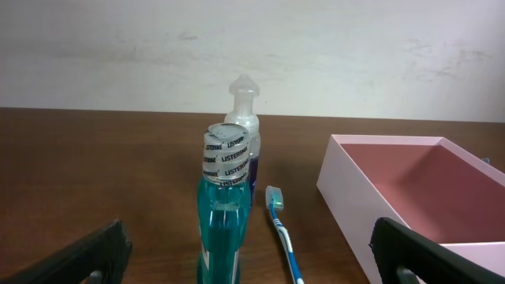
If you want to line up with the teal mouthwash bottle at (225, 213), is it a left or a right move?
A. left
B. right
A
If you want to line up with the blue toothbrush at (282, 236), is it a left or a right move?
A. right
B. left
A
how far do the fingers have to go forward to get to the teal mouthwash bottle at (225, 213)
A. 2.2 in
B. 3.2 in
A
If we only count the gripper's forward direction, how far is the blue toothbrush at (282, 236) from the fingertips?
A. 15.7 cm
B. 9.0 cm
A
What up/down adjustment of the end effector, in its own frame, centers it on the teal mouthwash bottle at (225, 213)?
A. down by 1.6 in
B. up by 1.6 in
A
